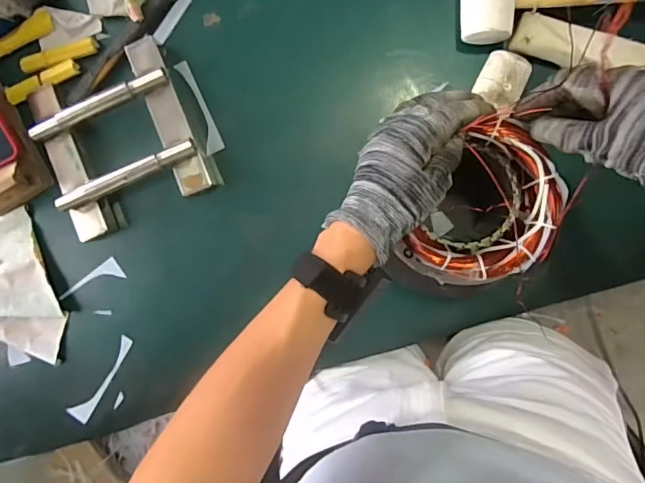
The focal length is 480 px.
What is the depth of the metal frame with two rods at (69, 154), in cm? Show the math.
Edges: (128, 44), (200, 193)
Actual size: about 20.1 cm
Size in the image = sqrt((200 - 128)^2 + (193 - 44)^2) = 165 px
Distance = focal length * actual size / size in the image = 480 * 20.1 / 165 = 58.5 cm
